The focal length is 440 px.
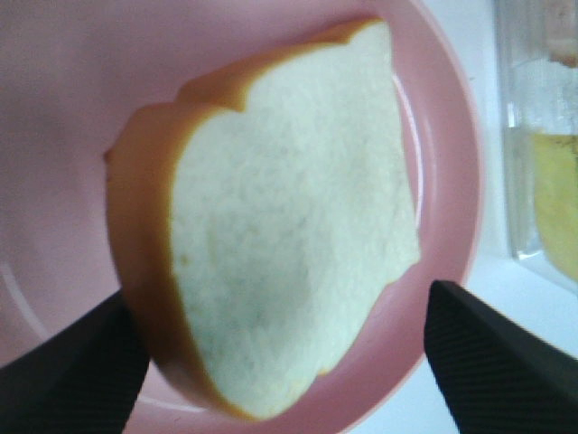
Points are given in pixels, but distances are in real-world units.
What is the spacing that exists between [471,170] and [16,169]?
18.0cm

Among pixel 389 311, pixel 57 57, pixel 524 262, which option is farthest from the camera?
pixel 524 262

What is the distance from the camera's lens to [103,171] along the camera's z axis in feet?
0.524

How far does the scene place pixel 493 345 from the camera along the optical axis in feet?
0.289

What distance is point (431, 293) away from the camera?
0.385 ft

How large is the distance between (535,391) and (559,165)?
6.98 inches

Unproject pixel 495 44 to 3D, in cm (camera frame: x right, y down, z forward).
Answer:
(10.5, -7.7, 22.8)

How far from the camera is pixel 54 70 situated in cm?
14.3

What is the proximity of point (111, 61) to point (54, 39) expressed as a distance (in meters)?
0.018

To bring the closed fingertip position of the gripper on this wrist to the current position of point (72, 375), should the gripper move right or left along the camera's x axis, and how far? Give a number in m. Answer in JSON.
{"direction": "left", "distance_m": 0.038}

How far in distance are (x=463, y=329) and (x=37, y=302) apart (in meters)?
0.138

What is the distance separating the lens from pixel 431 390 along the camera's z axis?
0.265 m

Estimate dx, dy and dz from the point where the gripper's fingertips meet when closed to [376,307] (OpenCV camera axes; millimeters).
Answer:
(45, 24, 104)

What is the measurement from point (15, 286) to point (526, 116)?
0.241 metres

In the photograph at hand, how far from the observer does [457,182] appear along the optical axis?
20.8 cm

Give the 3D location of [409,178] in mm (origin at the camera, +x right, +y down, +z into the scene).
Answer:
(58, -9, 211)

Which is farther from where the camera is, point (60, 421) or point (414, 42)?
point (414, 42)

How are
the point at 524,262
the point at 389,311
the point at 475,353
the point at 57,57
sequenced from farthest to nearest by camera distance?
the point at 524,262
the point at 389,311
the point at 57,57
the point at 475,353

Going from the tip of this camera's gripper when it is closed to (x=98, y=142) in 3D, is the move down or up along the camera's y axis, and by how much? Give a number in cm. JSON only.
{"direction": "up", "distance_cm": 5.1}

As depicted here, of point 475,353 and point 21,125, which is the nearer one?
point 475,353

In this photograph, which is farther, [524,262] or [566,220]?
[524,262]

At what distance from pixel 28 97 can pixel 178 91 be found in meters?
0.047

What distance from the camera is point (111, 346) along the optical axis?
9.6cm

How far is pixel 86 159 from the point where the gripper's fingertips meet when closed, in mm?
90

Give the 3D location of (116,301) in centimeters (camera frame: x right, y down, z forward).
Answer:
(-4.0, 2.4, 10.5)

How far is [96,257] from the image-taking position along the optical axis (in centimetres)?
16.6

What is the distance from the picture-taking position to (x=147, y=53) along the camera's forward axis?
0.155 metres
